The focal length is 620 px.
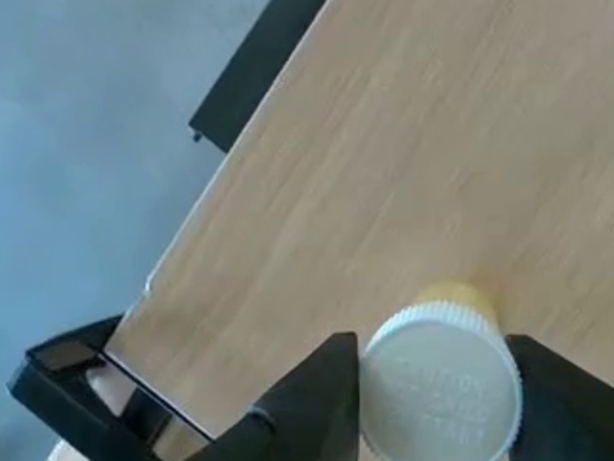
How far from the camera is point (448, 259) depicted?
0.146m

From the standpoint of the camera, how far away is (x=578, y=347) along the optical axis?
0.138m

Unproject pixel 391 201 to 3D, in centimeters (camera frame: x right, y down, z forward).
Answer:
(2.1, -0.7, 15.0)

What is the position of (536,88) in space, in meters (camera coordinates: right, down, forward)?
(0.053, -0.033, 0.139)

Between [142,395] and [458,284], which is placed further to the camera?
[142,395]

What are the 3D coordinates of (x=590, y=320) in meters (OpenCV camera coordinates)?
(0.066, 0.021, 0.137)

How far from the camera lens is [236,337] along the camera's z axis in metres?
0.164

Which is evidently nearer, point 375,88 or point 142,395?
point 375,88

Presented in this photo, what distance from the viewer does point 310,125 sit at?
155 mm

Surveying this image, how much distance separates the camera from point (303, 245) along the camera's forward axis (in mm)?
157

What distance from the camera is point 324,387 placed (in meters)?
0.081

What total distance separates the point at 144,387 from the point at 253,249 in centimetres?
4.9

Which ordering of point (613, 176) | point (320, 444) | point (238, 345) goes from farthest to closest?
point (238, 345), point (613, 176), point (320, 444)

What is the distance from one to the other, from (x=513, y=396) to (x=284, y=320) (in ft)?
0.272

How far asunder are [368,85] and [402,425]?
3.50 inches

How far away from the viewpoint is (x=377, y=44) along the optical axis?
5.89 inches

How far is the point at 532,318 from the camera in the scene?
141 millimetres

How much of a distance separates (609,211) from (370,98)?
0.204 ft

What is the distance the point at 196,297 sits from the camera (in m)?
0.167

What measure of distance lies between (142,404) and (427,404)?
106 mm

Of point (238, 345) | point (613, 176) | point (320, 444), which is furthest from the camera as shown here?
point (238, 345)

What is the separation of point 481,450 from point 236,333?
3.54 inches

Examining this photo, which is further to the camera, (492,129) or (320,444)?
(492,129)
